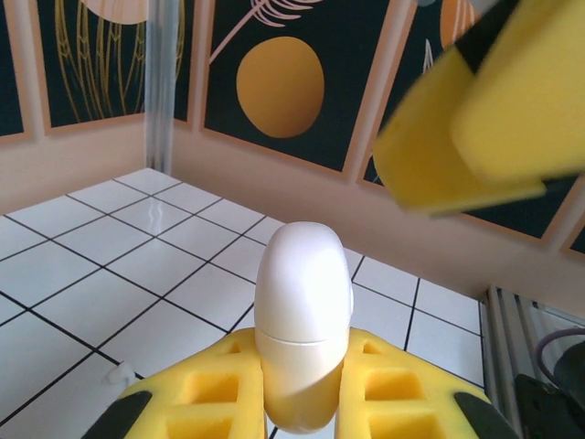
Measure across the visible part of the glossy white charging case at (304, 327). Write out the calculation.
Physical size ~ 1.9 cm
Edge pixels: (255, 327), (349, 327)
Size in pixels = 349 - 255 = 94 px
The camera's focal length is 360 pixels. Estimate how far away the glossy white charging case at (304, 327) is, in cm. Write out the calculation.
Depth = focal length * physical size / size in pixels = 360 * 1.9 / 94 = 7.3 cm
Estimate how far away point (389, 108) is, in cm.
60.6
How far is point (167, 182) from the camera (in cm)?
73.9
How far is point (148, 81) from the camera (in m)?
0.73
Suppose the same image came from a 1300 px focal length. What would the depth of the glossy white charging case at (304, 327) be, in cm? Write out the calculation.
Depth = focal length * physical size / size in pixels = 1300 * 1.9 / 94 = 26.3 cm
